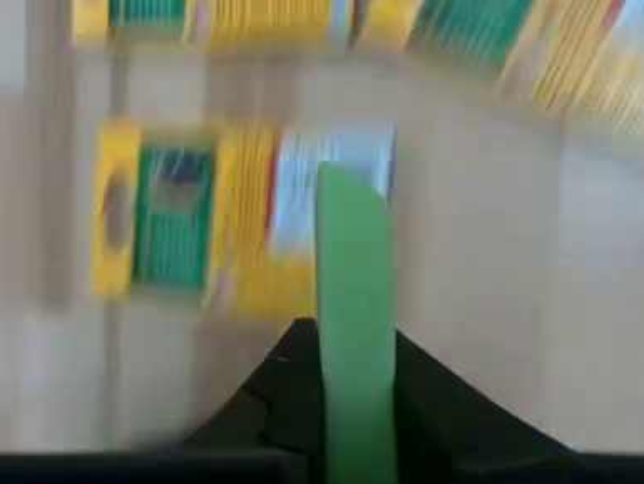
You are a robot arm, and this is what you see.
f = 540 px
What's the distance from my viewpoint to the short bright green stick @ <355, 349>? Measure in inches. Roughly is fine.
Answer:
That's 3 in.
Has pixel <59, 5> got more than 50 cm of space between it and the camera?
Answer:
no
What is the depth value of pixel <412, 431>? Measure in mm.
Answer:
About 70 mm.
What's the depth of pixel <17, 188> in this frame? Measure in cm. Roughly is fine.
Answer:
Around 24 cm.
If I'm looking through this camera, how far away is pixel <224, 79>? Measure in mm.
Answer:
The camera is 212 mm from pixel <224, 79>.
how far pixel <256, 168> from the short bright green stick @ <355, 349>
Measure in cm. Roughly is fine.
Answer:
Around 13 cm.
